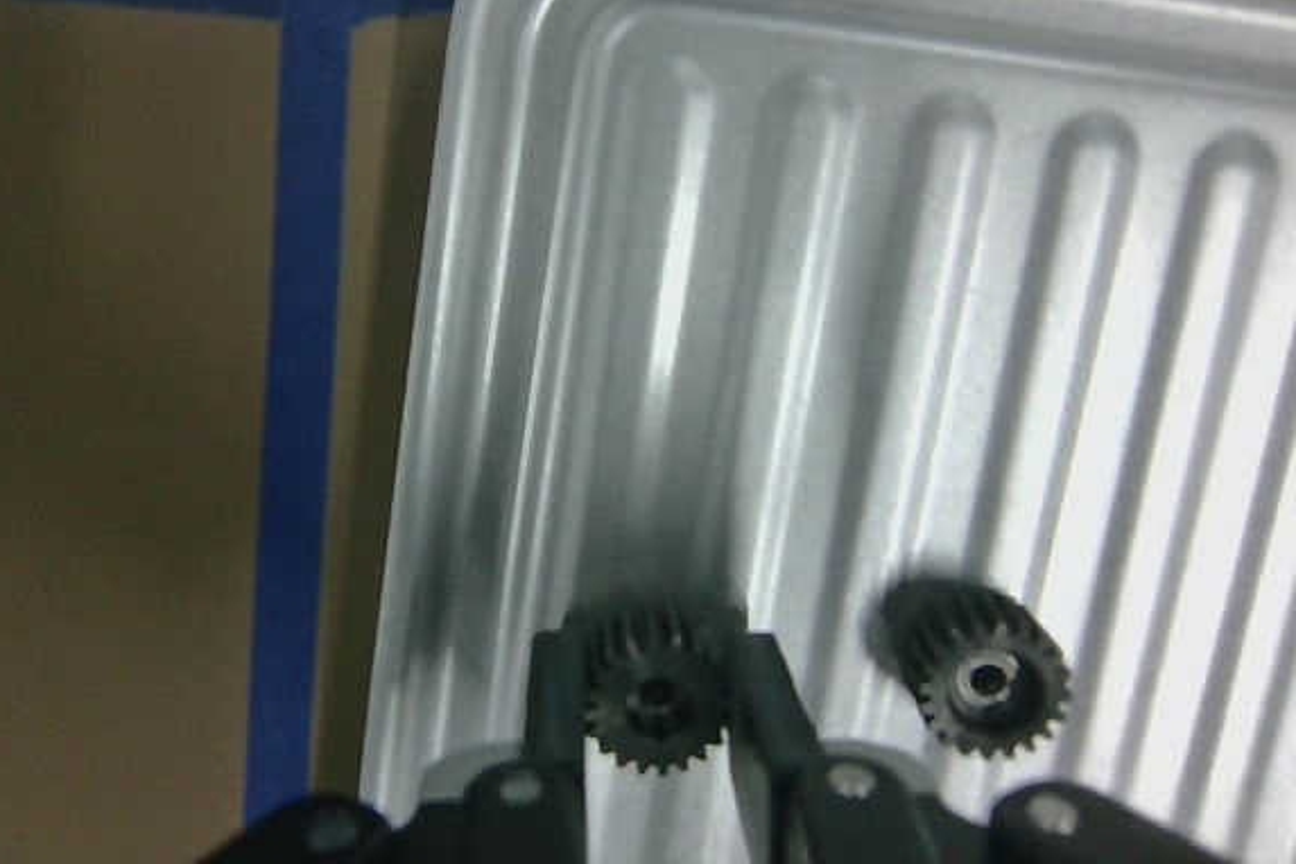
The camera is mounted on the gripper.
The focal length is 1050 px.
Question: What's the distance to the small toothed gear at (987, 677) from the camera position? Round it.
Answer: approx. 15 cm

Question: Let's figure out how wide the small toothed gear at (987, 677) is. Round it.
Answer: approx. 2 cm

